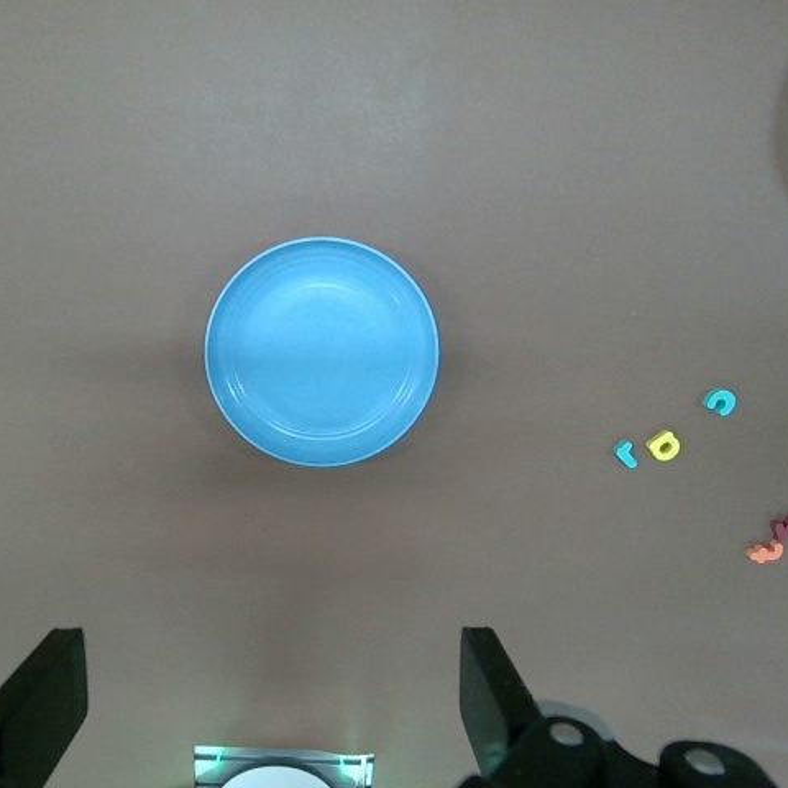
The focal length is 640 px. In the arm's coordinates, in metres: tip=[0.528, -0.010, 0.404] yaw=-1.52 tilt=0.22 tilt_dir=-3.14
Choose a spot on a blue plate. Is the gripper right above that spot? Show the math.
Blue plate: pixel (322, 332)
Going straight down, the gripper lands at: (307, 329)
Gap right in the picture ~ 0.013 m
Gap up in the picture ~ -0.003 m
Picture right, in the arm's axes = (cos(yaw), sin(yaw)) = (cos(-1.52), sin(-1.52)) = (0.051, -0.999)
Picture up, in the arm's axes = (-sin(yaw), cos(yaw)) = (0.999, 0.051)
Move = gap right * picture right + gap up * picture up = 0.013 * (0.051, -0.999) + (-0.003) * (0.999, 0.051) = (-0.002, -0.013) m
New position = tip + move = (0.528, -0.010) + (-0.002, -0.013) = (0.526, -0.023) m
Length of the move = sqrt((-0.002)**2 + (-0.013)**2) = 0.013 m
Lined up (within 0.02 m)? 0.013 < 0.02, so yes
